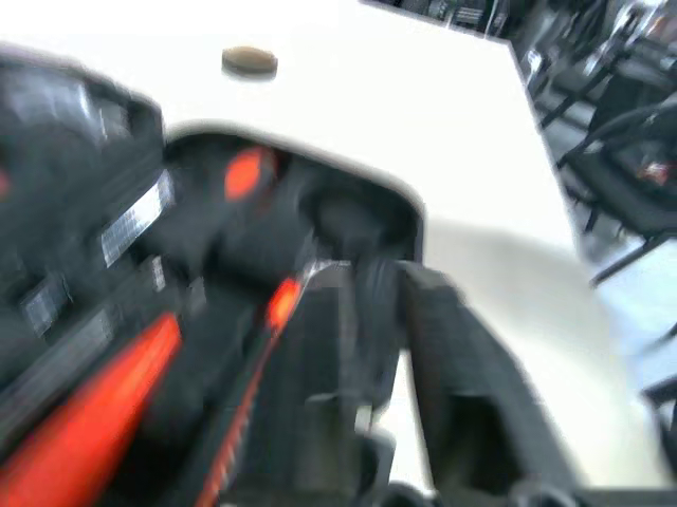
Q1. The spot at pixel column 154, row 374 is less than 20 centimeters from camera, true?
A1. yes

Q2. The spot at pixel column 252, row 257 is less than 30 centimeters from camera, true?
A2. yes

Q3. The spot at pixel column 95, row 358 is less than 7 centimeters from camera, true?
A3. no

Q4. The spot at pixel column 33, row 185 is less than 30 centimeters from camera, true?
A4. yes

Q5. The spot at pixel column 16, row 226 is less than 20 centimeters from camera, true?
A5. yes

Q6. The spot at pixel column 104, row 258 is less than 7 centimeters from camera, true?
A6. no

